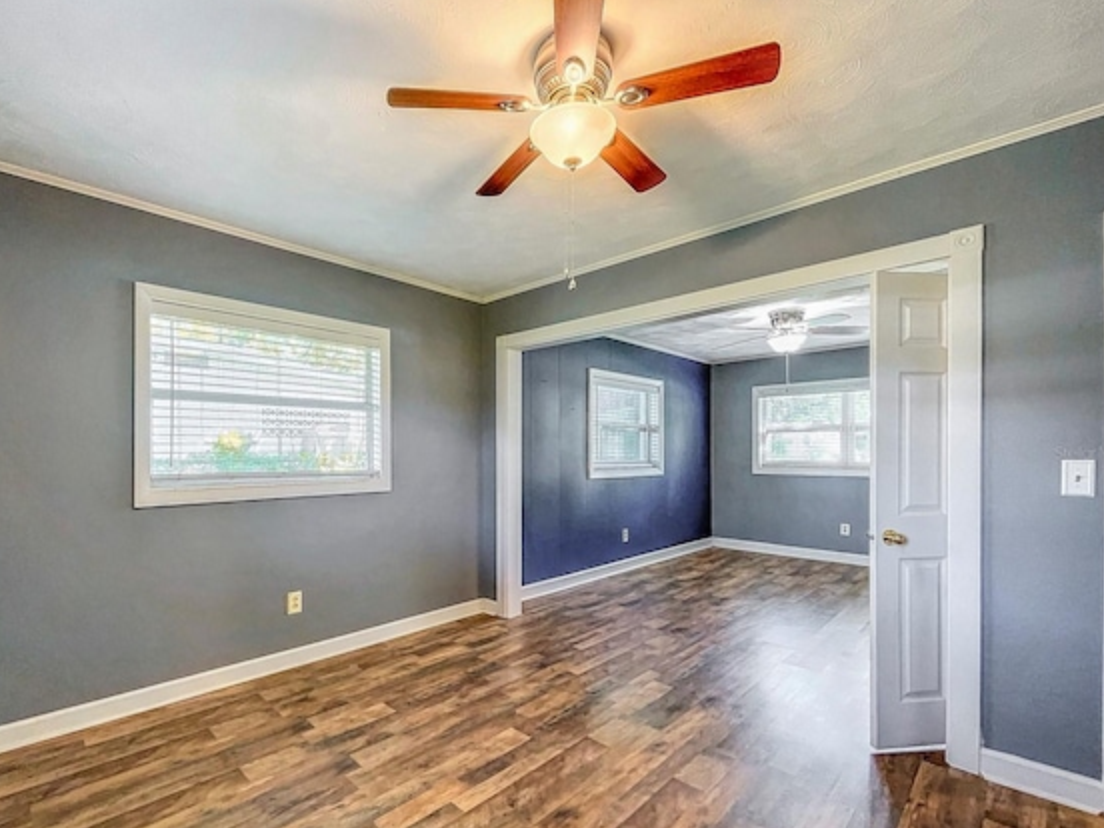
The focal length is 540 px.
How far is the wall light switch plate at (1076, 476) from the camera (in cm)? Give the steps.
Endpoints: (1078, 459), (1078, 498)
Actual size ≈ 14.2 cm
Apparent size = 498 - 459 = 39 px
Depth = focal length * actual size / apparent size = 540 * 14.2 / 39 = 196.6 cm
